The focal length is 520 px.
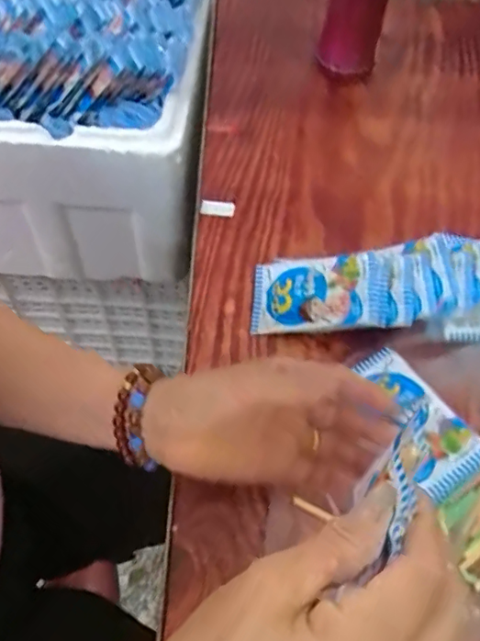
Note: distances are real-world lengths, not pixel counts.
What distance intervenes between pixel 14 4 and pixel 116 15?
12.6 cm

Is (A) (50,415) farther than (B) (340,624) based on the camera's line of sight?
Yes

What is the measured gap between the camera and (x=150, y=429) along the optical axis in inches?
12.63

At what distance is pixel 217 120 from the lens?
58.5 centimetres

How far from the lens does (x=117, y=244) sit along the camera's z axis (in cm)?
63.9

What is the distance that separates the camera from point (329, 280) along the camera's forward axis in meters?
0.431

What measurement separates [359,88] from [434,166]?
15.7cm

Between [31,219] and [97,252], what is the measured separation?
8.4 cm

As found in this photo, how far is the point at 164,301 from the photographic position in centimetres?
81.8

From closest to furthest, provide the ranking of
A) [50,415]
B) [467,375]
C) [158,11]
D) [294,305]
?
[50,415] → [467,375] → [294,305] → [158,11]

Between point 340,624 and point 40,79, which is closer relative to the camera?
point 340,624

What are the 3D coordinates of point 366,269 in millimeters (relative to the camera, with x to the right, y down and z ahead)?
(104, -42, 430)

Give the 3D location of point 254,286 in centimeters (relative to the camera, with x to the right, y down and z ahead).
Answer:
(1.3, -3.0, 45.7)

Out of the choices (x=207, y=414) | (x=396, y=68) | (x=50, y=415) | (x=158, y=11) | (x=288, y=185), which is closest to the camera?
(x=207, y=414)

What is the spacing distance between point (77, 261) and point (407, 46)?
525 mm

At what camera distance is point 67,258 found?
0.674m

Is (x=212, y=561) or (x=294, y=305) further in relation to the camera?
(x=294, y=305)

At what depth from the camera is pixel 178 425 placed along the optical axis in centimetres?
31.6

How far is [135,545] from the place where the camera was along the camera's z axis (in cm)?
50.4

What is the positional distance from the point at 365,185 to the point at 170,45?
0.874 ft

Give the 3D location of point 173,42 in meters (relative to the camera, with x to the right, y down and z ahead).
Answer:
(-0.074, -0.311, 0.583)

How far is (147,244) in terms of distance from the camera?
0.637m

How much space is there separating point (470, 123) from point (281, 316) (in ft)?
1.290
